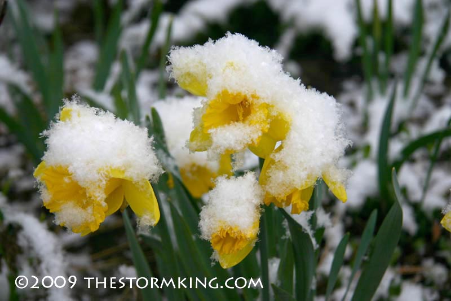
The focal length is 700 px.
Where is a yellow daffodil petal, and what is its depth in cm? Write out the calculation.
Pixel: (142, 201)
Edge pixels: (129, 180), (156, 223)
Apparent span = √((156 - 129)² + (223 - 180)²) = 51 px
Actual span ≈ 2.9 cm
Distance = focal length · actual span / apparent span = 700 · 2.9 / 51 = 39.8 cm
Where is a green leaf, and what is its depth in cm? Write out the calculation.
Pixel: (385, 148)
Edge pixels: (381, 196), (395, 82)
Apparent span = √((395 - 381)² + (196 - 82)²) = 115 px
Actual span ≈ 10.9 cm
Distance = focal length · actual span / apparent span = 700 · 10.9 / 115 = 66.3 cm
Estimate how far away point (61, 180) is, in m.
0.389
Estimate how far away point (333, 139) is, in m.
0.402
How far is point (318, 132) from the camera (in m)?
0.397
